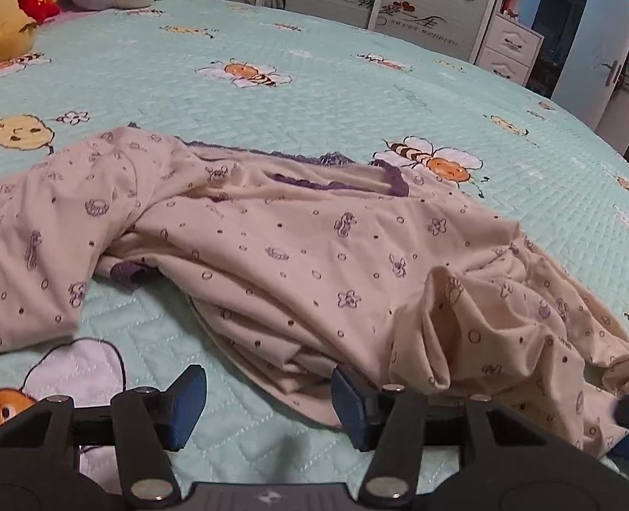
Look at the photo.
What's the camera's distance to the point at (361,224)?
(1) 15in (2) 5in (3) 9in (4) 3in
3

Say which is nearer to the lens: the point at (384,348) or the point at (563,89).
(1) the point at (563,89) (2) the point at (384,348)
2

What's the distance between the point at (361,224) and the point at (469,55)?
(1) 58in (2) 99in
2

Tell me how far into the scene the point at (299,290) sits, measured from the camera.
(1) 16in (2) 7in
2

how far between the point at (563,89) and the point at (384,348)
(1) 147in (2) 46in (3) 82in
1

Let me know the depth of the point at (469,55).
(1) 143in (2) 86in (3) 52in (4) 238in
2

